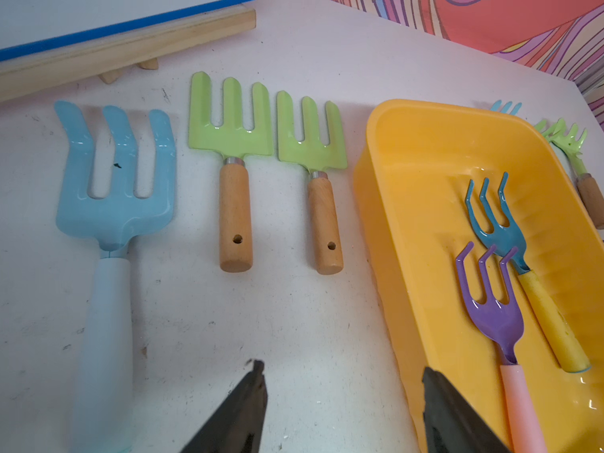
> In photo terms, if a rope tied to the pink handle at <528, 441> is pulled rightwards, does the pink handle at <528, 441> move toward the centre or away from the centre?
Away from the centre
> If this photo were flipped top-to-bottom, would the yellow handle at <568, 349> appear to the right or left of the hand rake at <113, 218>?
Right
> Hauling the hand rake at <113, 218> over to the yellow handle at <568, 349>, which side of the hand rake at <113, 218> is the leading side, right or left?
Right
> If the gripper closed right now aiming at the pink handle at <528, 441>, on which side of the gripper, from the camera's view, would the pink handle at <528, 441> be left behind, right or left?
Right
